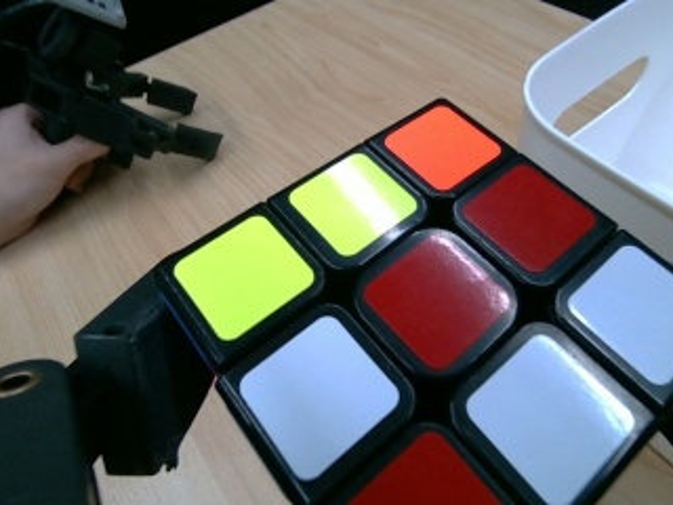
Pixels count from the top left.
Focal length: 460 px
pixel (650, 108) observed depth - 26 cm
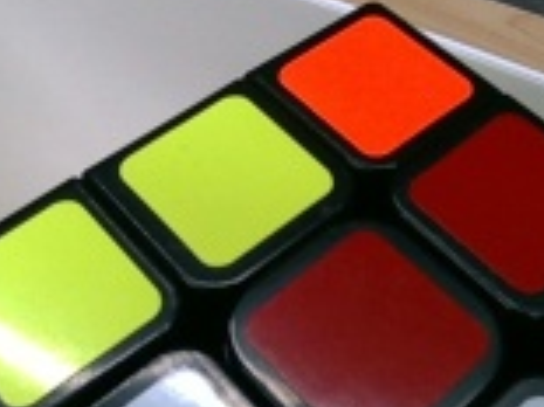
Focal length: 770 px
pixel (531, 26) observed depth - 32 cm
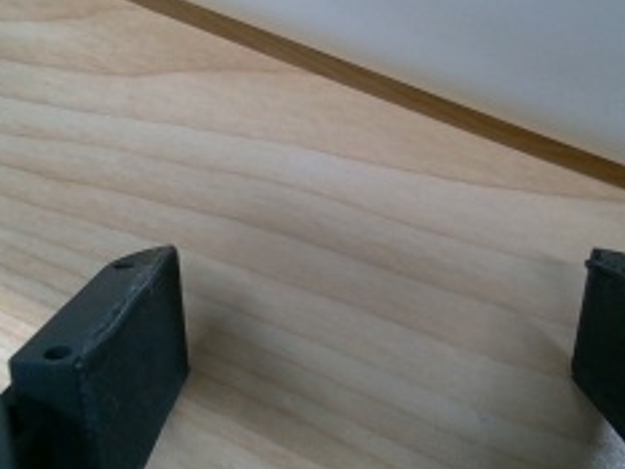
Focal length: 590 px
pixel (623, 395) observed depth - 8 cm
